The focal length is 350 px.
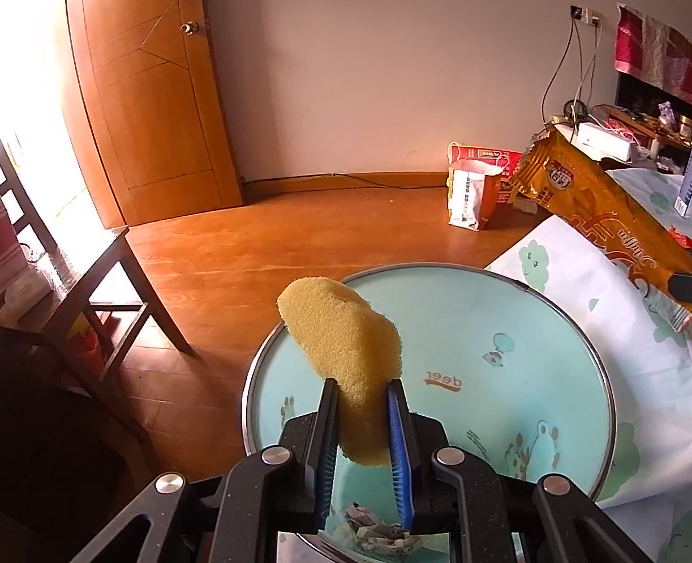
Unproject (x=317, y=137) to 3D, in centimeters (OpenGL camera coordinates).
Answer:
(-14.7, 71.2, -162.2)

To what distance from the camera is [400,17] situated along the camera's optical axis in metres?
1.21

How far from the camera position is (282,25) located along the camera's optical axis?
1253 millimetres

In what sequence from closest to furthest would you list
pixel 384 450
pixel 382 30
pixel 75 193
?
pixel 384 450 → pixel 382 30 → pixel 75 193

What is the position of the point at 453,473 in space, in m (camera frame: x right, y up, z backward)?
(0.024, -0.043, -0.067)

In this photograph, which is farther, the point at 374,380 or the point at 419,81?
the point at 419,81

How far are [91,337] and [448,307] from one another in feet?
4.12

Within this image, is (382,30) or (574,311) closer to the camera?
(574,311)

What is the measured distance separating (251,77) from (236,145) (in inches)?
14.43

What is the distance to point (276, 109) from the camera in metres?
1.53

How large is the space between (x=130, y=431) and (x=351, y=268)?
91.5 cm

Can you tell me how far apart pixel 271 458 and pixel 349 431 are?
4.1cm

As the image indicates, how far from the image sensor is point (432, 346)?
306 mm

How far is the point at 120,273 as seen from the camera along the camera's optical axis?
4.740ft

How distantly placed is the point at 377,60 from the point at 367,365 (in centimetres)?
162.0

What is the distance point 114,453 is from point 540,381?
1044mm

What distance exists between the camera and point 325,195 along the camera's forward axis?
1.72 metres

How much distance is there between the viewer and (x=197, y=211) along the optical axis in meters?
1.76

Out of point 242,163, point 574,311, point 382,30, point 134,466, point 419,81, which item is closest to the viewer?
point 574,311

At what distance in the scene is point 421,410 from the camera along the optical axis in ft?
1.18

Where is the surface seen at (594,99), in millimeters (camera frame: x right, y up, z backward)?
(1236, 955, -1260)

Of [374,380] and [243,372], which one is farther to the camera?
[243,372]

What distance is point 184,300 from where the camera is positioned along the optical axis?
4.024 ft
